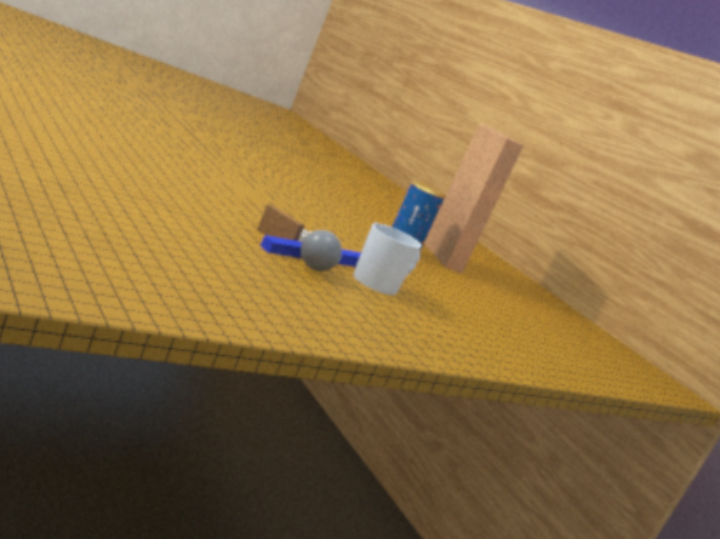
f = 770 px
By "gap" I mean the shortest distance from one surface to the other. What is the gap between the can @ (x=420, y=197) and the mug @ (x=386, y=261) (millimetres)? About 213 millimeters
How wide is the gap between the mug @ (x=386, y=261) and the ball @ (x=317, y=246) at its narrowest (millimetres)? About 43 millimeters
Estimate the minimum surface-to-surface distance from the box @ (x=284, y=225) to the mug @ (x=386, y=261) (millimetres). About 89 millimeters
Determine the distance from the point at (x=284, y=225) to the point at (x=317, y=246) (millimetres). About 97 millimeters
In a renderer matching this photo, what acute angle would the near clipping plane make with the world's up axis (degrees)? About 15°
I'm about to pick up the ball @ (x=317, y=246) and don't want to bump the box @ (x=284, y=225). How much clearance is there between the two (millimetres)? About 30 millimeters
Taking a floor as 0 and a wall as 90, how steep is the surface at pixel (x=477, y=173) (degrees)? About 90°
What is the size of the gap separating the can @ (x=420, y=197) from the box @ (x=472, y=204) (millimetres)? About 50 millimeters
